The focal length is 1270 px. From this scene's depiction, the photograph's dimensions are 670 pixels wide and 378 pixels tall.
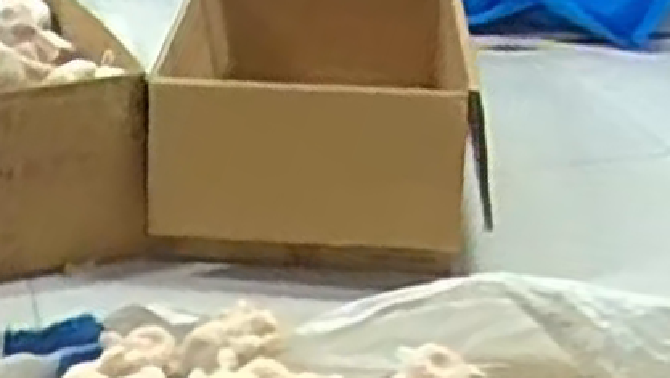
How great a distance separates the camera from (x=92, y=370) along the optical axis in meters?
1.38

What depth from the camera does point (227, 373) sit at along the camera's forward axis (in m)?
1.39

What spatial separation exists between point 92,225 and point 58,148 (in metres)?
0.14

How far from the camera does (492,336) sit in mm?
1471

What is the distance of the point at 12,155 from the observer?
5.526 feet

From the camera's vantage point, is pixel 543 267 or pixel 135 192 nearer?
pixel 135 192

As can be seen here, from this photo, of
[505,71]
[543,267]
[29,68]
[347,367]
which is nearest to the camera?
[347,367]

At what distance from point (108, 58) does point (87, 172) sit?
20.2 cm

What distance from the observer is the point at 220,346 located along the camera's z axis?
145.1 centimetres

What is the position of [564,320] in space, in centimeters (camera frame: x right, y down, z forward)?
(23.8, 13.7, 133.3)

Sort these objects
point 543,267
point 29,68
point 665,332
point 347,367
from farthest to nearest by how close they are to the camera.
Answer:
point 543,267
point 29,68
point 347,367
point 665,332

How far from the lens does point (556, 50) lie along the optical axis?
2.73 m

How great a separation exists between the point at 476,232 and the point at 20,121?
0.69 metres

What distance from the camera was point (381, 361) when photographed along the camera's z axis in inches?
58.09

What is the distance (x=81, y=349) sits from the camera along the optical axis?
59.56 inches

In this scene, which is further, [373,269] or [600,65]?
[600,65]

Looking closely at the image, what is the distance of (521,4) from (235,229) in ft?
3.92

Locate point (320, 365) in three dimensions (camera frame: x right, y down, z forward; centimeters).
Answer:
(-1.7, 20.6, 148.4)

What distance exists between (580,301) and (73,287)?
28.19 inches

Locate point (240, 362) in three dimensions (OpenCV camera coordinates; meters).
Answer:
(-0.107, 0.195, 1.428)

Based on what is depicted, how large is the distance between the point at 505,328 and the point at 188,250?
0.54 metres

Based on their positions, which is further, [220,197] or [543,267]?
[543,267]

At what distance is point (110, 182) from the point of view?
5.693 ft
